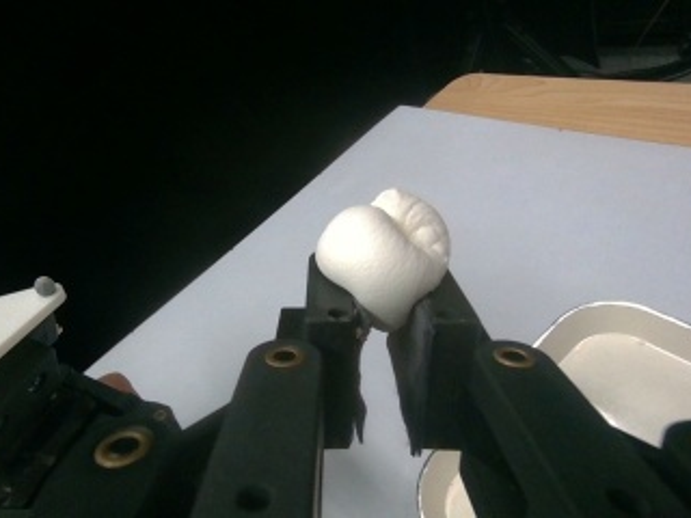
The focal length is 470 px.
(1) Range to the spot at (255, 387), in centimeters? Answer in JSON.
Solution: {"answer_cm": 6.5}
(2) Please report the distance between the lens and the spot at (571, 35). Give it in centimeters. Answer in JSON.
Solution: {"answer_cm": 138.3}
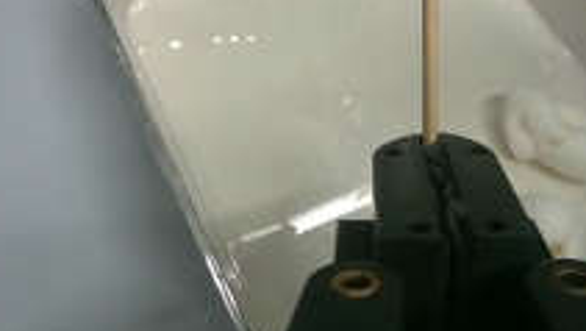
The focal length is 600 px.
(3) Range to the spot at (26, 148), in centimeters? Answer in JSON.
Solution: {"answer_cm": 13.7}
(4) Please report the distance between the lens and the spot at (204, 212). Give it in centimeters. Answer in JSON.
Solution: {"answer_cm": 13.2}
